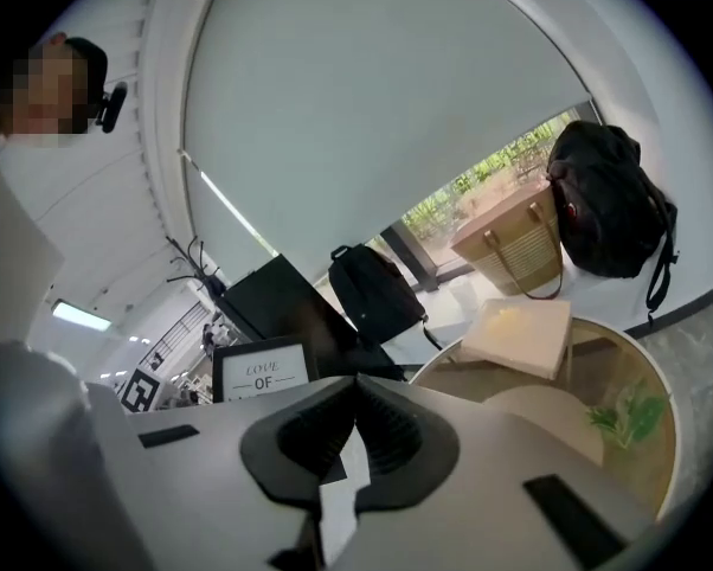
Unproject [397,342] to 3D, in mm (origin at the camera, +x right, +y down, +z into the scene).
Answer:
(220, 309, 927)

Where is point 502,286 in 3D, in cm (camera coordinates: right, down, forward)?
(48.7, 0.0, 50.3)

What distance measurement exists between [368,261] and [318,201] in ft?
1.363

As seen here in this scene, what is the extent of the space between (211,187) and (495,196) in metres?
2.135

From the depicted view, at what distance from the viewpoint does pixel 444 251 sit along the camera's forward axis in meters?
0.938

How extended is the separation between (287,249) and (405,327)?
98.6cm

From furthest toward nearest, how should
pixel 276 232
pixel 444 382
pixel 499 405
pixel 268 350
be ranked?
pixel 276 232 → pixel 444 382 → pixel 499 405 → pixel 268 350

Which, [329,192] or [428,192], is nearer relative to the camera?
[428,192]

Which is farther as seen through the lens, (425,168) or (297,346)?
(425,168)

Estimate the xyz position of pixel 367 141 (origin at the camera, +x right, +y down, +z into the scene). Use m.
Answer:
(0.045, -0.558, 0.588)

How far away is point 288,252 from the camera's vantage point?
1.285 meters

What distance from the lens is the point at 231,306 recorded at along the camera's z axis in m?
0.693

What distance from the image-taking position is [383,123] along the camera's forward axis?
52.0 cm

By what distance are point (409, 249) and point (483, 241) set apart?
1.330 feet

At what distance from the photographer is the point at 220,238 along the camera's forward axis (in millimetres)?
1677

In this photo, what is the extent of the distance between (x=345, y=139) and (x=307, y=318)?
2.785 feet

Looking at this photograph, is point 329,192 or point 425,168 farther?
point 329,192

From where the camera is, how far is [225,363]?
0.732 feet

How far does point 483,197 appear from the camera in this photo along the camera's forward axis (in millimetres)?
780

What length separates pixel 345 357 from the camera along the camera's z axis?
0.965m

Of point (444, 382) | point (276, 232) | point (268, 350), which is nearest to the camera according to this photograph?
point (268, 350)

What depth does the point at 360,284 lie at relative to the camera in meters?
0.895

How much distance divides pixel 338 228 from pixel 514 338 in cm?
87.0
